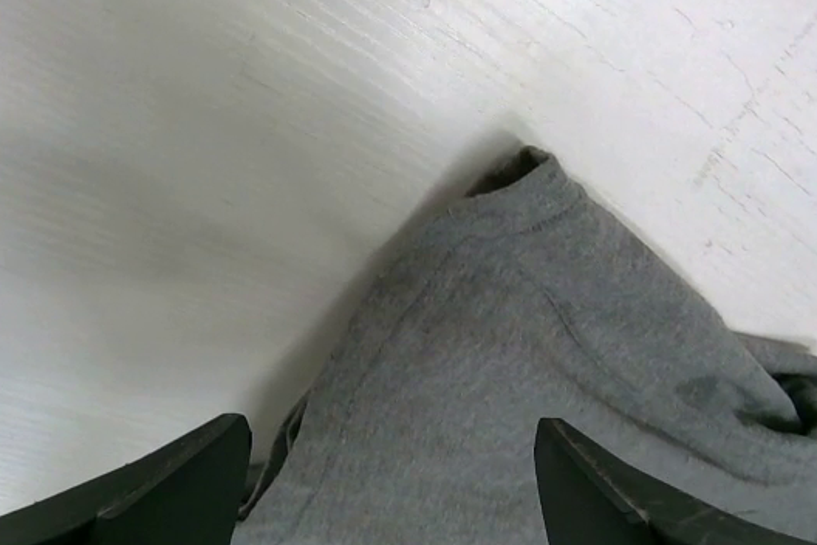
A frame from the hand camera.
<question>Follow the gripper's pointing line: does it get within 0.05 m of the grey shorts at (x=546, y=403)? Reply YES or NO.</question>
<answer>NO</answer>
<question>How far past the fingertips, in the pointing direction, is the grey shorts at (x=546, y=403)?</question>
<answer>5.7 cm</answer>
